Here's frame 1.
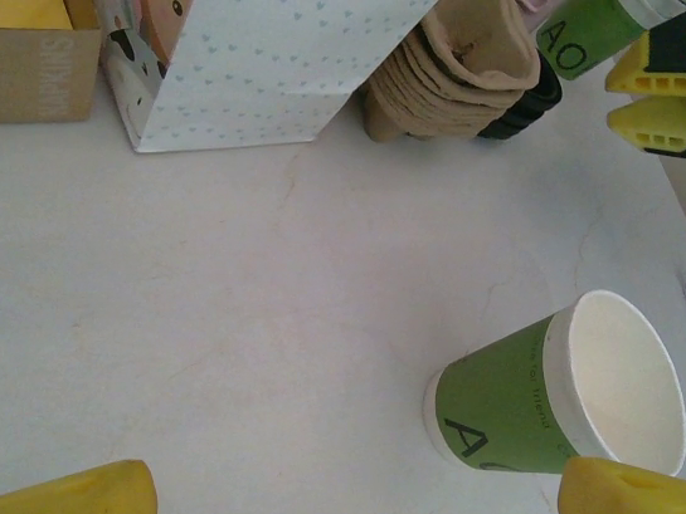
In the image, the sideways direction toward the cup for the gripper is right.
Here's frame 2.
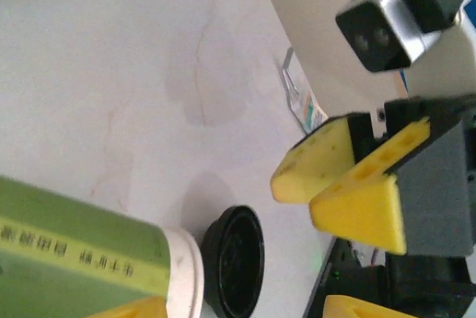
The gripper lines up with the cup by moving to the left.
